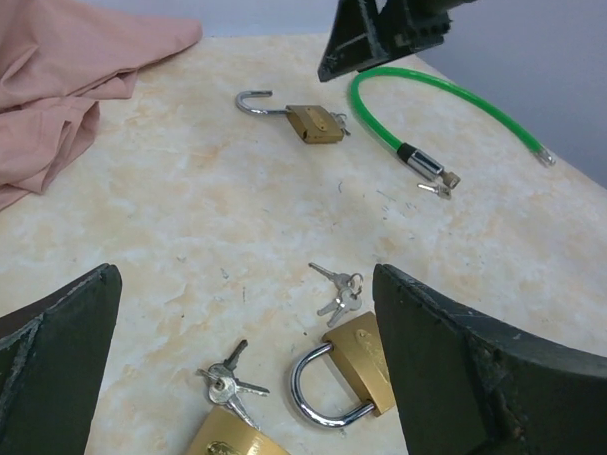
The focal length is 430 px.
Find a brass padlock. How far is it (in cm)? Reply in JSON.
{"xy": [352, 344], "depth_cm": 32.0}
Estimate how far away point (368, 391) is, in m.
0.298
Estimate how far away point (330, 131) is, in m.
0.523
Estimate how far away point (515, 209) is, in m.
0.528
